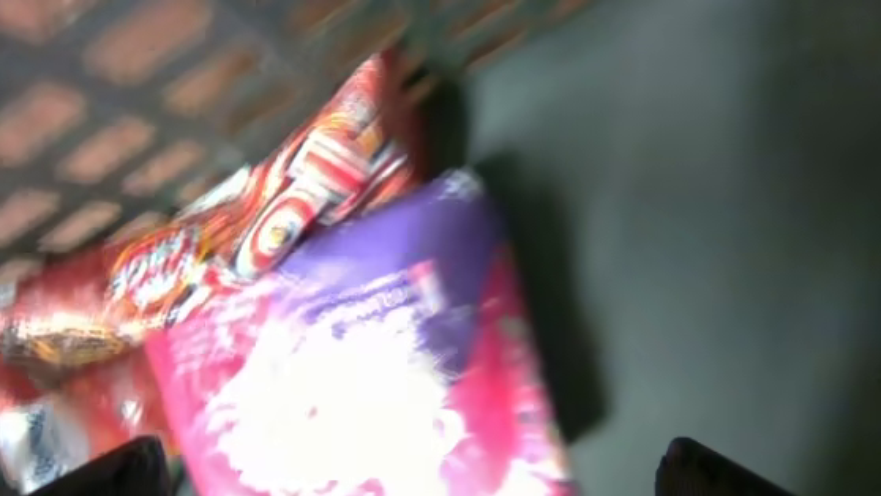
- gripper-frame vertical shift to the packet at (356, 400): 3.0 centimetres down
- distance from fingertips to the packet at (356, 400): 6.6 centimetres
